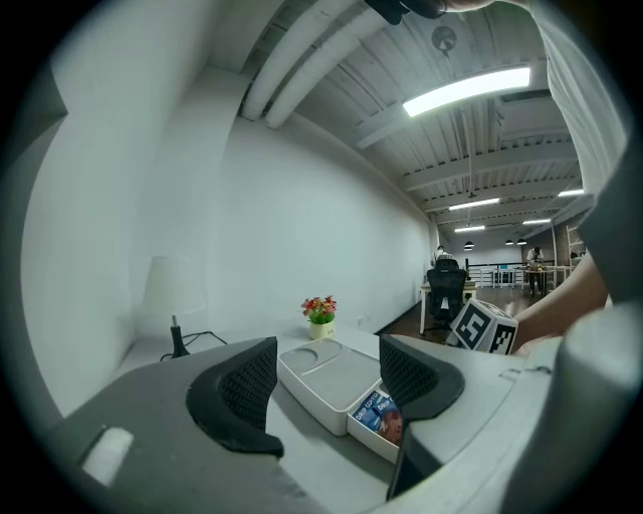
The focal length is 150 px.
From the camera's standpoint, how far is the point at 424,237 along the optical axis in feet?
13.061

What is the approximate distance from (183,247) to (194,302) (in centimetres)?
38.9

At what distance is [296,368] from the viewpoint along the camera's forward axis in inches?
12.78

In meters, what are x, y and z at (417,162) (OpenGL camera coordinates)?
(1.767, 1.837, -2.331)

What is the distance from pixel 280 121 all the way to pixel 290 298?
5.183ft

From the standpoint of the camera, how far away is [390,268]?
7.821ft

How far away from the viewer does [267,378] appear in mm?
71

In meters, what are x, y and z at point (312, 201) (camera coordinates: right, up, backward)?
(-0.109, 0.547, -1.393)

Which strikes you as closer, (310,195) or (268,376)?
(268,376)

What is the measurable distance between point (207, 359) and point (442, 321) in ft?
8.883

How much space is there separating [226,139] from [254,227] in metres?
0.628

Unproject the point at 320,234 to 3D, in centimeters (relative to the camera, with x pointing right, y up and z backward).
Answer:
(-3.3, 23.2, -144.4)

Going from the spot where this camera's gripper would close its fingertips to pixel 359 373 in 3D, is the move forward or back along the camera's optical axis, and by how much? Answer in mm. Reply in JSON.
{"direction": "forward", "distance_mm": 194}

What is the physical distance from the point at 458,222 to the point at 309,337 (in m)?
6.180

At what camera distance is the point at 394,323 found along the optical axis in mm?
2487

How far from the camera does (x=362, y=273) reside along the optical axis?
6.082 feet

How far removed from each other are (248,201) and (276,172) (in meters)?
0.376

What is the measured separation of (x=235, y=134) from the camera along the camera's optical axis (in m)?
0.902

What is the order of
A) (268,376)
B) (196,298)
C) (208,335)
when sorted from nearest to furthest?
(268,376)
(196,298)
(208,335)

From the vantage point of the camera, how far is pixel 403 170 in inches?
104.13

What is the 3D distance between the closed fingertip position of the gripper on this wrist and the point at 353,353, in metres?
0.373

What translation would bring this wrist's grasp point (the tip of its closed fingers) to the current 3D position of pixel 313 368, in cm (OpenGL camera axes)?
(-3.4, -22.1, -21.6)

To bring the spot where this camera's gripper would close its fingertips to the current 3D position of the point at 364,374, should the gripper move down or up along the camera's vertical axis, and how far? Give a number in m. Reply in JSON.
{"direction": "down", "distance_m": 0.222}

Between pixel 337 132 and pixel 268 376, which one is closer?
pixel 268 376

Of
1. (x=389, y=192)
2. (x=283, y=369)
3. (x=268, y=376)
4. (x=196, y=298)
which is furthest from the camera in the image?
(x=389, y=192)

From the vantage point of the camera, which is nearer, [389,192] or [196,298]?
[196,298]

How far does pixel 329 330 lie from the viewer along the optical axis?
2.134 ft
